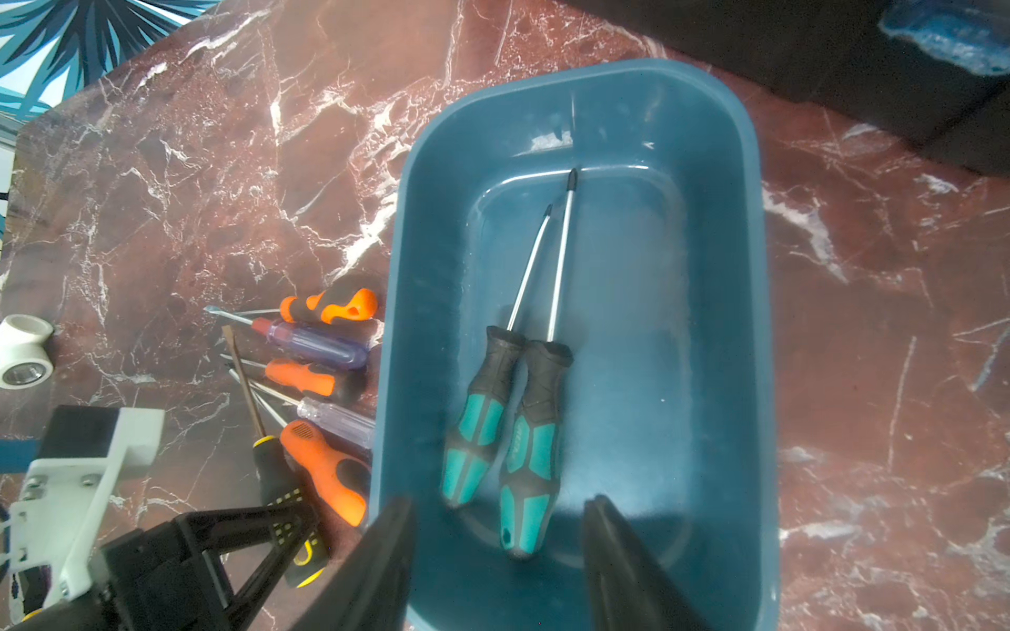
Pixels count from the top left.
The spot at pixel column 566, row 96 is 5.7 cm above the table.
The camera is 22.1 cm above the table.
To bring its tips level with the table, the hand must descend 12.4 cm.
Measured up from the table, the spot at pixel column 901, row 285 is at 0.0 cm.
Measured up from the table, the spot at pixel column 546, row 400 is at 2.9 cm.
